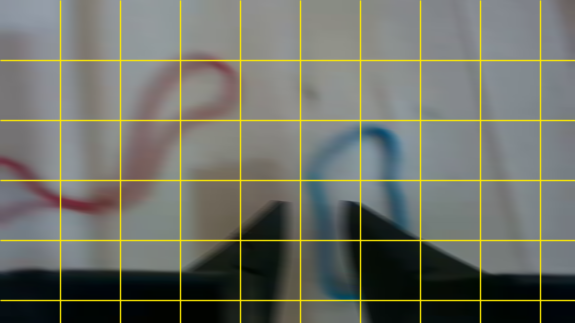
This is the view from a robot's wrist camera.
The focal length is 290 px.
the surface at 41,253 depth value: 11.8 cm
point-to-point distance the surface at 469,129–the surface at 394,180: 4.1 cm
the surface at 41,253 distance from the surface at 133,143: 5.7 cm
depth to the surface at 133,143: 12.4 cm
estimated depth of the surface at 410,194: 12.3 cm
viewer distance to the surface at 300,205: 12.2 cm
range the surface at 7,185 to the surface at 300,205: 12.3 cm
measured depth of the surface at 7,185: 12.1 cm
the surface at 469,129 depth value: 12.7 cm
